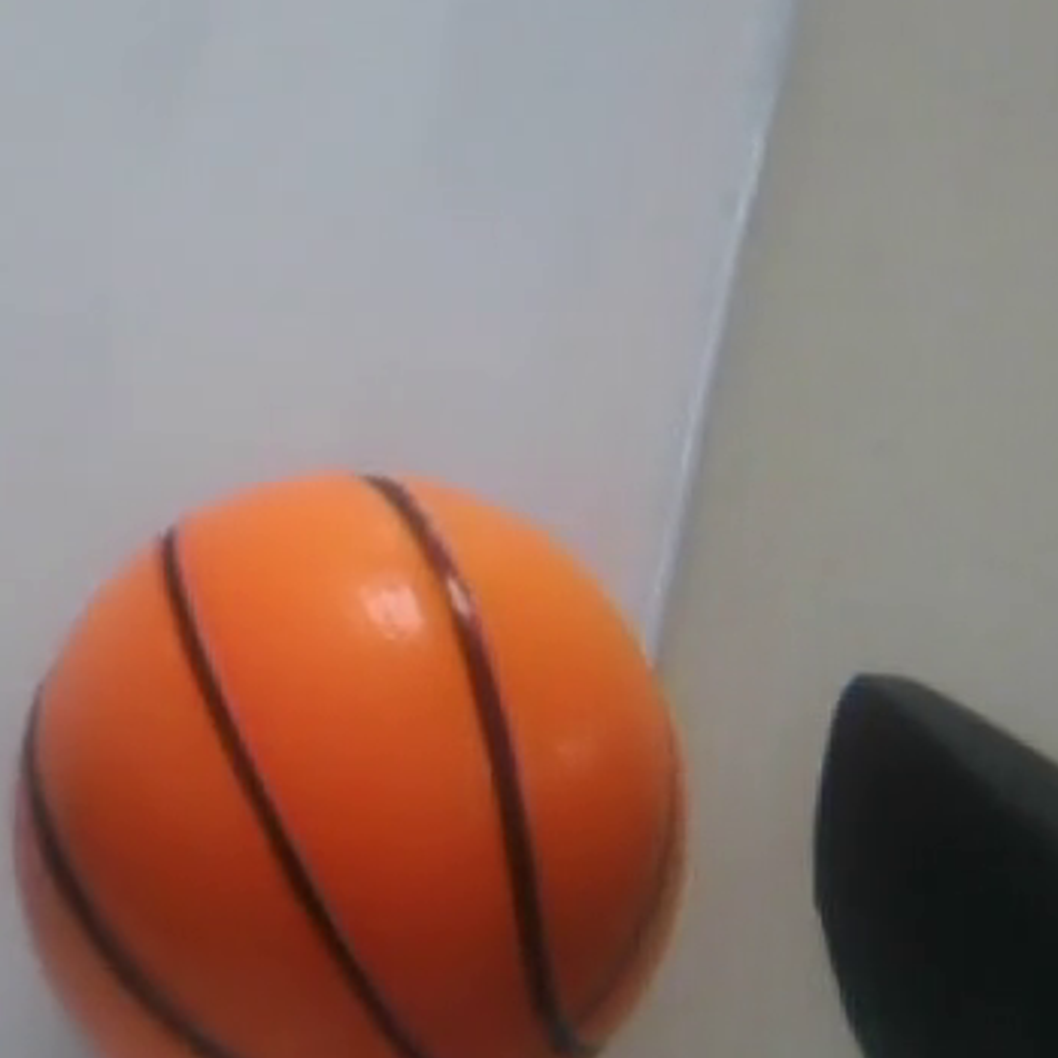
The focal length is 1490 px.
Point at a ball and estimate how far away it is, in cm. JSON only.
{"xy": [347, 820], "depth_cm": 10.5}
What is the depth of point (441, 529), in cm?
11.9
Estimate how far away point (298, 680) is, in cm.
10.9
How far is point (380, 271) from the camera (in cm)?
17.0
